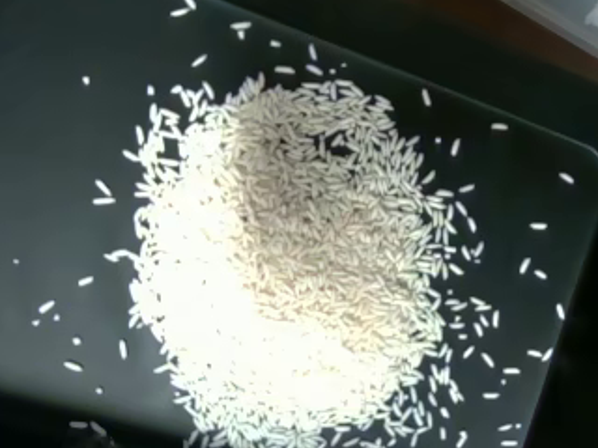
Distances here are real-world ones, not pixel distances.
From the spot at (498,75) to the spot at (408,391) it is 0.126 m.
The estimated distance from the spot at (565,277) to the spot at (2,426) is 0.218 m.
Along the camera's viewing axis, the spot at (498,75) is 0.221 m out.
